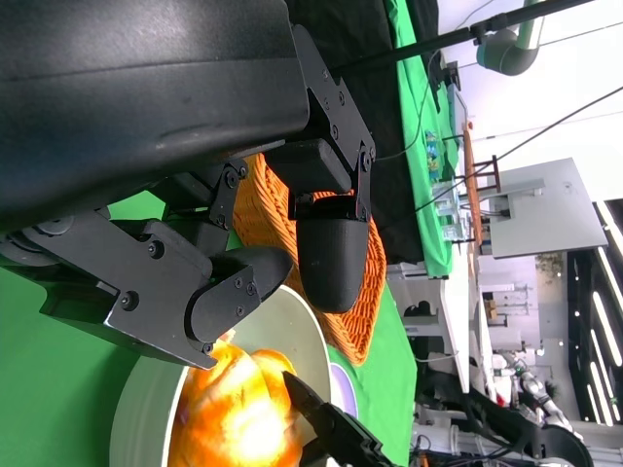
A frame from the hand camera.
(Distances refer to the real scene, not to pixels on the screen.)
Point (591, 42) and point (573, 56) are 0.08 m apart.
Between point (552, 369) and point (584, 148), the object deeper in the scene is point (552, 369).
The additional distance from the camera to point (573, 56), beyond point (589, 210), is 0.39 m.
